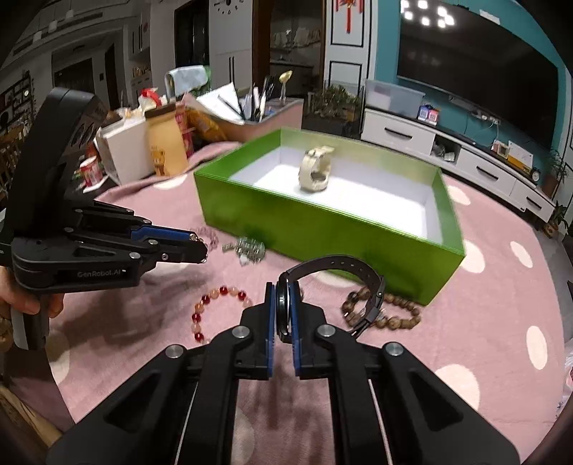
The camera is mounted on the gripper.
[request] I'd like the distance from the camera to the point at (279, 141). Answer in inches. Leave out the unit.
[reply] 14.5
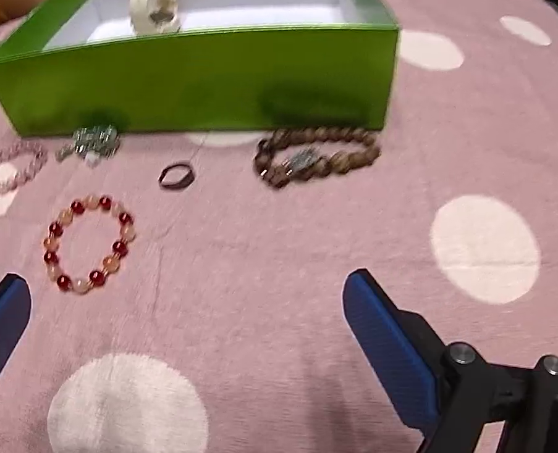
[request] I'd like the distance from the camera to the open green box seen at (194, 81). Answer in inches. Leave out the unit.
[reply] 8.1
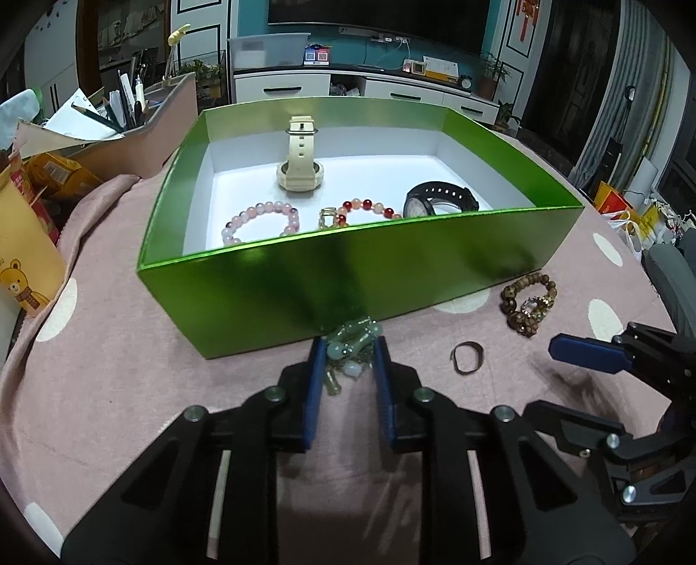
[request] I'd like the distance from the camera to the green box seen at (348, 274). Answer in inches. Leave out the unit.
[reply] 4.1
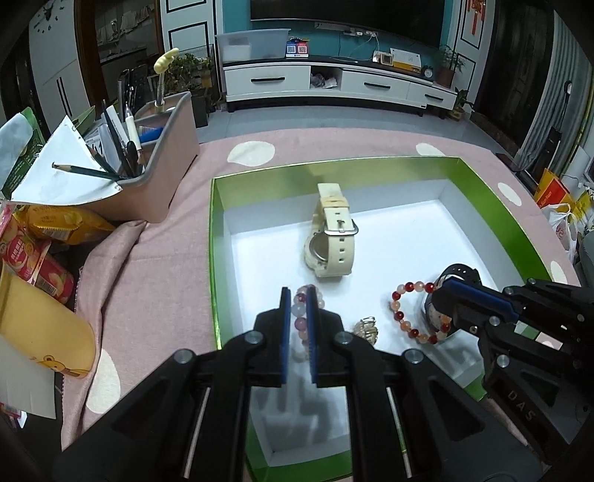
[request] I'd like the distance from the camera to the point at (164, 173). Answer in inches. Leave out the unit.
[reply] 8.9
